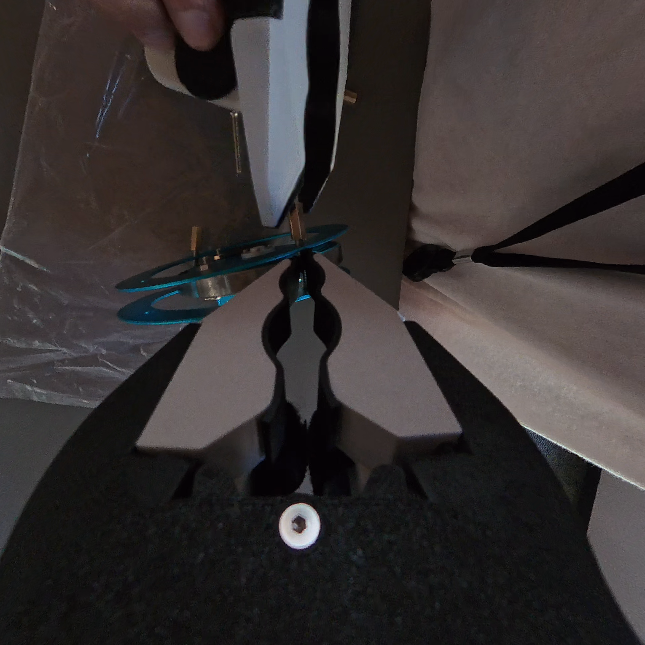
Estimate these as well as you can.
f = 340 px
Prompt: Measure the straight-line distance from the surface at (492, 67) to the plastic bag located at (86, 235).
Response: Roughly 268 mm.

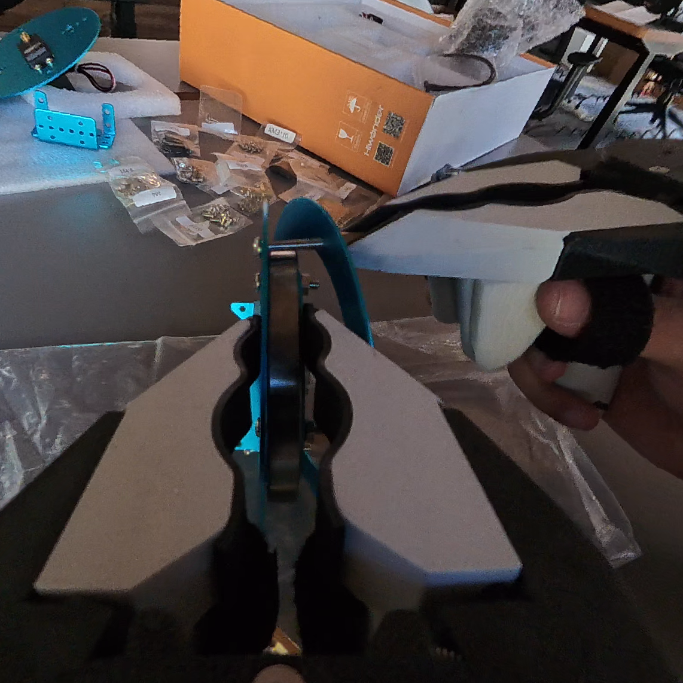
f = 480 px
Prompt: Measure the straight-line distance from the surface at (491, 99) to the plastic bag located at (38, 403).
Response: Roughly 489 mm.

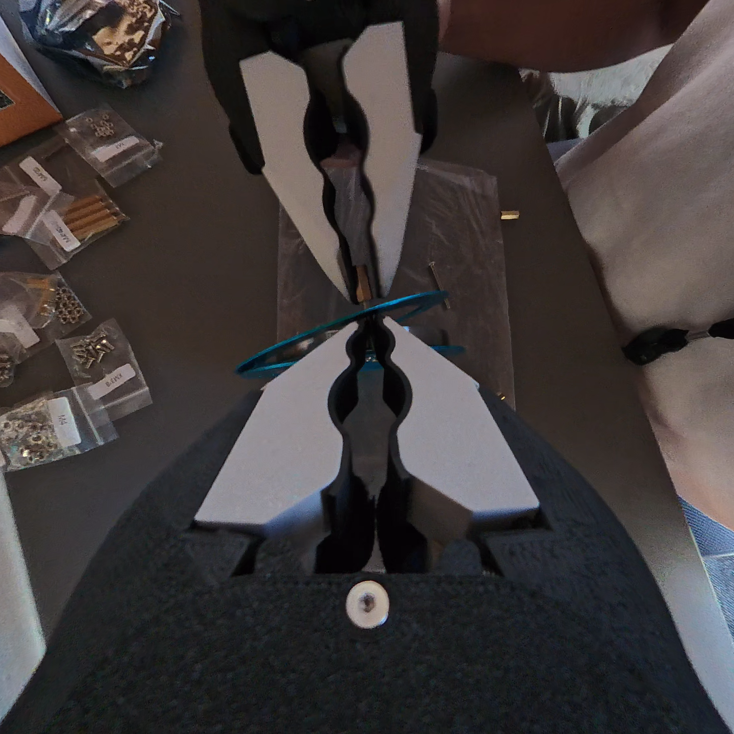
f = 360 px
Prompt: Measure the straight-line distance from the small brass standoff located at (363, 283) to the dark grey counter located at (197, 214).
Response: Roughly 180 mm.

